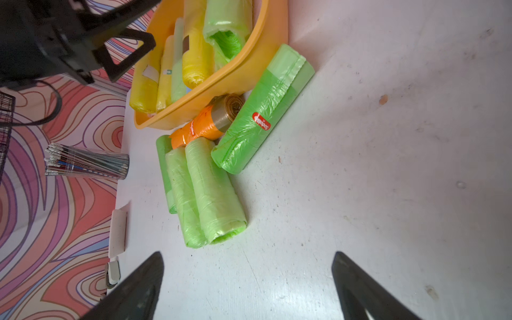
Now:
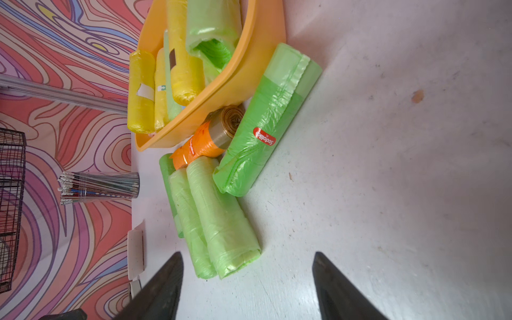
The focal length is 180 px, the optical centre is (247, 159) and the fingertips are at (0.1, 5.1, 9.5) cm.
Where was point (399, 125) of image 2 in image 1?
[368, 121]
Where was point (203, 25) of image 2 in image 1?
[221, 18]
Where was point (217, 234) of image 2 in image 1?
[210, 203]
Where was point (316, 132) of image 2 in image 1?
[305, 123]
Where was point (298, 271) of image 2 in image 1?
[278, 240]
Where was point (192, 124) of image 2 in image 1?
[194, 108]
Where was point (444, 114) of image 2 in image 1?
[400, 114]
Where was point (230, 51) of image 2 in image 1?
[240, 44]
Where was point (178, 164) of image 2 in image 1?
[176, 143]
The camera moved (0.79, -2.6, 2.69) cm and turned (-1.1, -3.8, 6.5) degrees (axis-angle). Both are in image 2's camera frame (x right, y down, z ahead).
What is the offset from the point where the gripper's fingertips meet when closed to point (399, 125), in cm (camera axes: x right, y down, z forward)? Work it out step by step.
Match in image 1: (368, 121)
Lens distortion: small
Corrected for the turn = (368, 121) rotated by (1.1, 3.8, -6.5) degrees = (381, 101)
Disparity in y = 101 − 125 = -24 px
Pixels from centre = 101 − 159 = -58 px
Depth = (focal length × move down − pixels from centre × move ahead) ÷ disparity = (180 × (-2.6) − (-58) × 2.69) ÷ (-24) = (-468 − (-156.02)) ÷ (-24) = -311.98 ÷ (-24) = 13.0 cm
Right of the camera ≈ 11.0 cm
Down from the camera ≈ -2.3 cm
From the fingertips = (right, down, depth) − fingertips = (11.0, -2.3, 13.0) − (0.1, 5.1, 9.5) = (10.9, -7.4, 3.5) cm
Between the fingers? no
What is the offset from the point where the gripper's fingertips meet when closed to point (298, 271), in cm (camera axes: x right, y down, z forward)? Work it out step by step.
Match in image 1: (278, 240)
Lens distortion: small
Corrected for the turn = (278, 240) rotated by (1.1, 3.8, -6.5) degrees = (299, 232)
Disparity in y = 232 − 271 = -39 px
Pixels from centre = 232 − 159 = 73 px
Depth = (focal length × move down − pixels from centre × move ahead) ÷ disparity = (180 × (-2.6) − 73 × 2.69) ÷ (-39) = (-468 − 196.37) ÷ (-39) = -664.37 ÷ (-39) = 17.0 cm
Right of the camera ≈ 4.9 cm
Down from the camera ≈ 9.9 cm
From the fingertips = (right, down, depth) − fingertips = (4.9, 9.9, 17.0) − (0.1, 5.1, 9.5) = (4.8, 4.8, 7.5) cm
Between the fingers? no
